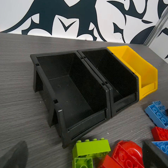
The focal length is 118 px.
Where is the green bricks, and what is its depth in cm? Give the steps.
Location: (91, 147)
Opposite edges: (72, 150), (109, 147)
Size in pixels = sqrt((109 - 72)^2 + (150 - 147)^2) = 37 px
Physical size ≈ 6.9 cm
Distance = focal length * physical size / size in pixels = 118 * 6.9 / 37 = 22.0 cm
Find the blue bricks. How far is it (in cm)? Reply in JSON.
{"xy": [157, 113], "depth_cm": 33.6}
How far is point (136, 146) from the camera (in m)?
0.258
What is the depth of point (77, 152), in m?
0.198
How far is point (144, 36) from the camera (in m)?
0.784
